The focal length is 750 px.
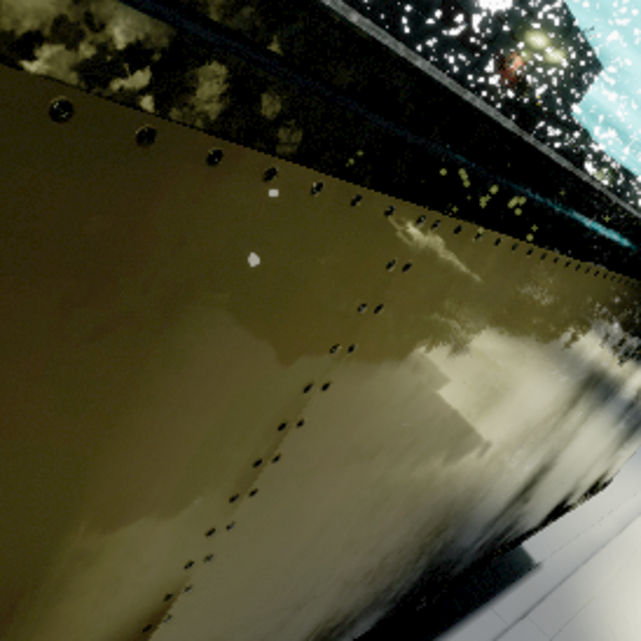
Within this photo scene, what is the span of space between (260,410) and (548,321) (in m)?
1.41

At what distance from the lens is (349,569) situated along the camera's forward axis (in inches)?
121

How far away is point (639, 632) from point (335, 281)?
8856 mm

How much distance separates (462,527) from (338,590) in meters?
1.20

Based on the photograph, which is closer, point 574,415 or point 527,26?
point 574,415

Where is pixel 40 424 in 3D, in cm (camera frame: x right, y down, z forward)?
(-42, 17, 128)

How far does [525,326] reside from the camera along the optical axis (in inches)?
101

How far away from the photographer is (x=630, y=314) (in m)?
3.55

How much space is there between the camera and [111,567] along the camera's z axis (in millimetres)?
1735

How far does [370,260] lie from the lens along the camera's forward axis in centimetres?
160

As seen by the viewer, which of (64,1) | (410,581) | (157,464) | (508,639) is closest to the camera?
(64,1)

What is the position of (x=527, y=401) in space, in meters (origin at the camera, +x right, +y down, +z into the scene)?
(0.95, 0.37, 3.27)

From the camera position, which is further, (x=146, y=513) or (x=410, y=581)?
(x=410, y=581)

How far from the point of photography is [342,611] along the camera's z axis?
11.4 feet

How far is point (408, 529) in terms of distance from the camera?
3.32m

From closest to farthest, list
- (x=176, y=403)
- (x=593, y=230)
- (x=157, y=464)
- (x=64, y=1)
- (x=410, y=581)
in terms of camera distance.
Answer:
(x=64, y=1), (x=176, y=403), (x=157, y=464), (x=593, y=230), (x=410, y=581)

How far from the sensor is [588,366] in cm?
366

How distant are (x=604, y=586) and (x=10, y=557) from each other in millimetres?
9235

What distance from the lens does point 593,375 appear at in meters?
3.88

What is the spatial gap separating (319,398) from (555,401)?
217cm

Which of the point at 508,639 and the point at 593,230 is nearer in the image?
the point at 593,230

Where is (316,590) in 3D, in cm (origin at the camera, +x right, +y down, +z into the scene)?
(0, 107, 296)

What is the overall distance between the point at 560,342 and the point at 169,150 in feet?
7.54
